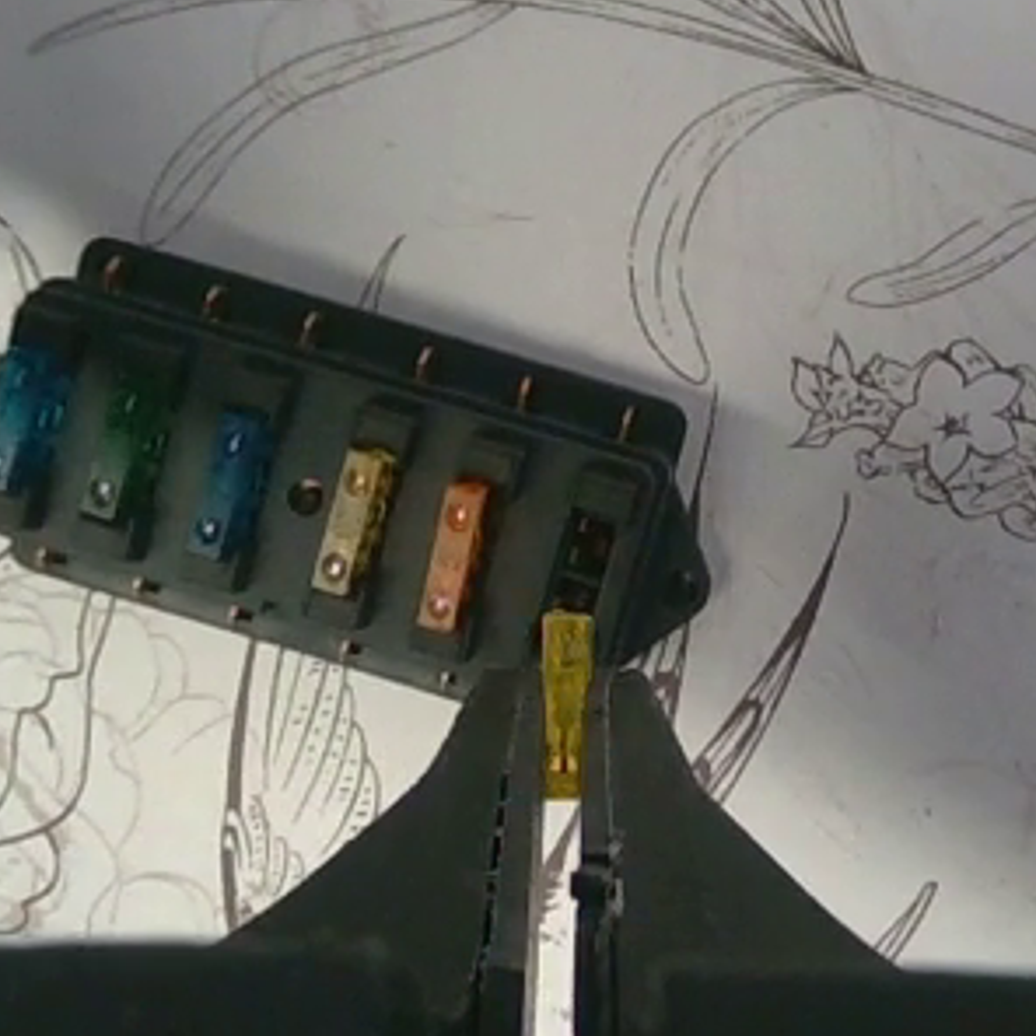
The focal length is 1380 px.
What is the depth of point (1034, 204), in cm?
20.3
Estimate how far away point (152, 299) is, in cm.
19.7
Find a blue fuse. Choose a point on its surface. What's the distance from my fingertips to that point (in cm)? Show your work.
Where the fingertips would meet: at (525, 707), depth ≈ 14.9 cm
Blue fuse: at (243, 435), depth ≈ 17.8 cm
Forward = object depth - fingertip depth = 17.8 - 14.9 = 2.9 cm
Right of the fingertips ≈ -3.8 cm
Down from the fingertips ≈ -3.1 cm
Straight-line distance = √(forward² + right² + down²) = √(2.9² + (-3.8)² + (-3.1)²) = 5.7 cm
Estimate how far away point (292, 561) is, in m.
0.186
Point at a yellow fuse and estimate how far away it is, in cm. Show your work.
Position in the image: (369, 470)
Edges: (336, 593), (377, 444)
Span in the image = √((377 - 336)² + (593 - 444)²) = 155 px
Real span ≈ 2.0 cm
Depth = focal length × real span / span in the image = 1380 × 2.0 / 155 = 17.8 cm
